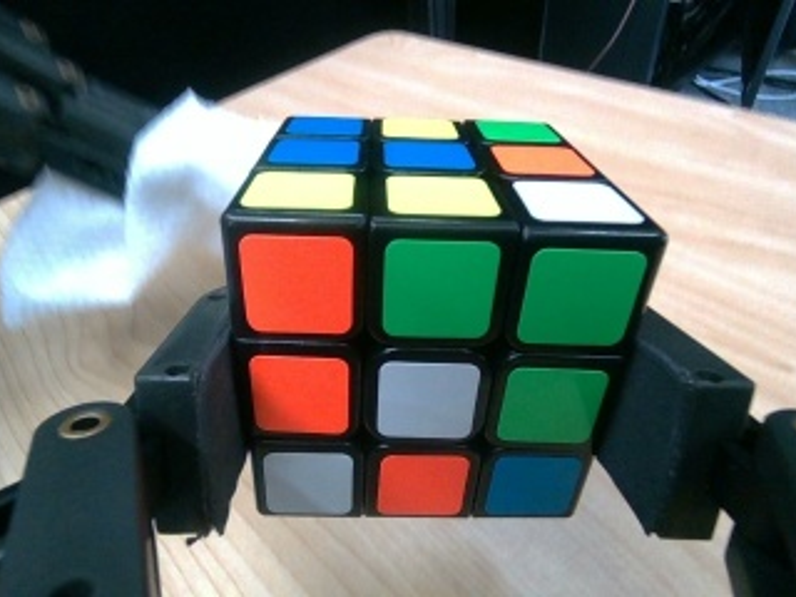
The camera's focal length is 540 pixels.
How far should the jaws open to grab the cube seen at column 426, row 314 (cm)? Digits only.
5.5
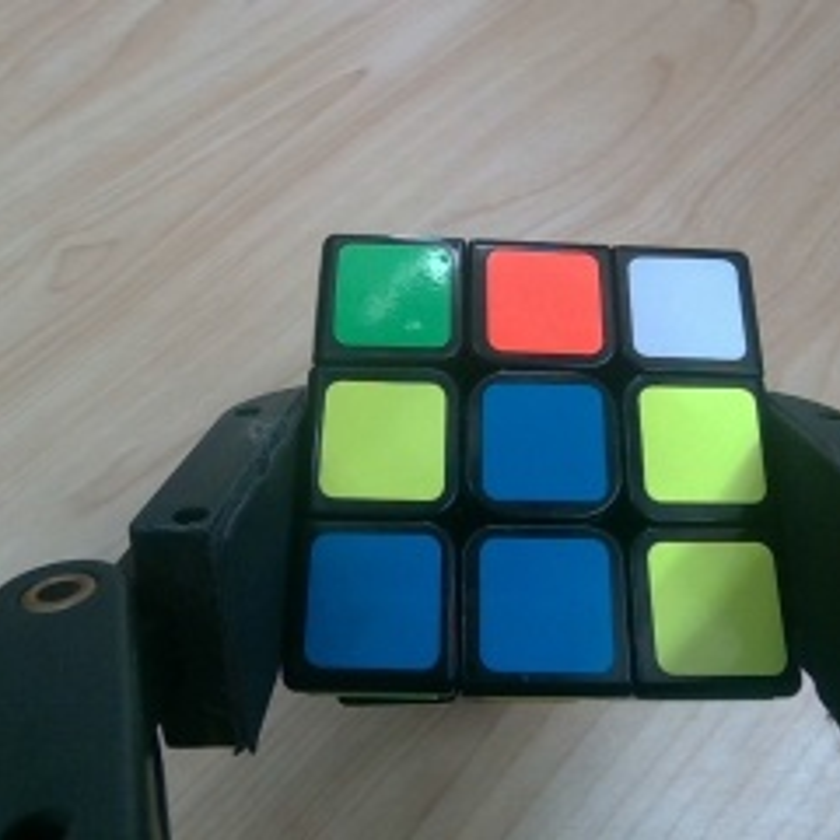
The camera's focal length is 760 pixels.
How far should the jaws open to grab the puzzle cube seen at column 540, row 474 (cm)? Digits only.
5.1
